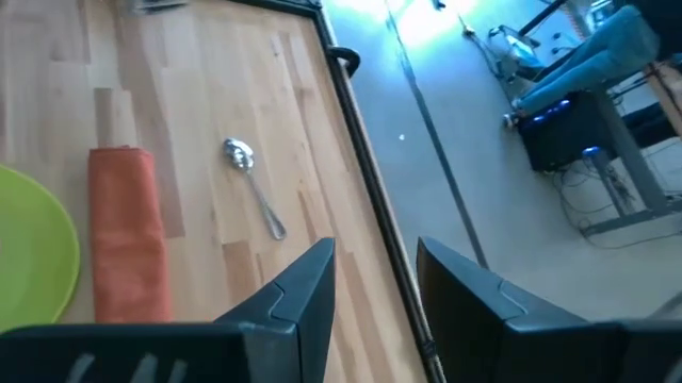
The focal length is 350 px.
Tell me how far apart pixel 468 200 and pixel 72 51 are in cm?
207.9

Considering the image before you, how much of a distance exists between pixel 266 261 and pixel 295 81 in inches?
14.11

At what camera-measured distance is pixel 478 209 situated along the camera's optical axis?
2.215 metres

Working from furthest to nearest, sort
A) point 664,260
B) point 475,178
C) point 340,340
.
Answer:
point 664,260
point 475,178
point 340,340

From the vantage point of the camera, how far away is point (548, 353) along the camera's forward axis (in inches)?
1.87

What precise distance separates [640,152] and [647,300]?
132.0 cm

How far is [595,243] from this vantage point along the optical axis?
2756 millimetres

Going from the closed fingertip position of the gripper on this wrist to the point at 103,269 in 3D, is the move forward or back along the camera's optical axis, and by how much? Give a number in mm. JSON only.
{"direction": "forward", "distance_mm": 282}

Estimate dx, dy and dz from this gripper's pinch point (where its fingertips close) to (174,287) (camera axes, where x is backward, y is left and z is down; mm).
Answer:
(-328, 229, 102)

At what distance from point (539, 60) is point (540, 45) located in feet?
1.249

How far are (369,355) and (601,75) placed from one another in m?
2.740

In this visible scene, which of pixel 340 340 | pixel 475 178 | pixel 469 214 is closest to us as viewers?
pixel 340 340

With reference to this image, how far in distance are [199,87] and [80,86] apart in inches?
6.26

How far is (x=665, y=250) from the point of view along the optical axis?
3319 mm

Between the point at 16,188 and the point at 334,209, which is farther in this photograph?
the point at 334,209

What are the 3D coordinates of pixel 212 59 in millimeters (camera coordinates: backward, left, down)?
(-601, 233, -233)

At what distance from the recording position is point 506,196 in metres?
2.421

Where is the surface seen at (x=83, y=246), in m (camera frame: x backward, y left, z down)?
(-0.406, 0.311, 0.064)

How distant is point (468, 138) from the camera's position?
2472 millimetres

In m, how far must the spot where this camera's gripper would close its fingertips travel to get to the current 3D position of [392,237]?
0.523

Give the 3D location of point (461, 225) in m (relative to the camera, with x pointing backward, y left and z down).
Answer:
(-2.074, -0.690, 0.195)

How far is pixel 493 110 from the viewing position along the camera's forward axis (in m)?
2.821

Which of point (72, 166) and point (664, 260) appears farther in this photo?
point (664, 260)

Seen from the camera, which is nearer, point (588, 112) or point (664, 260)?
point (588, 112)

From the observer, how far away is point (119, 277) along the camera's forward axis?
15.56 inches

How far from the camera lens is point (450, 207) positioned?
2082 millimetres

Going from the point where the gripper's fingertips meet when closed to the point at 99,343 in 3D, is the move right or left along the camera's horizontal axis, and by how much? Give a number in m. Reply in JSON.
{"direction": "left", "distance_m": 0.036}
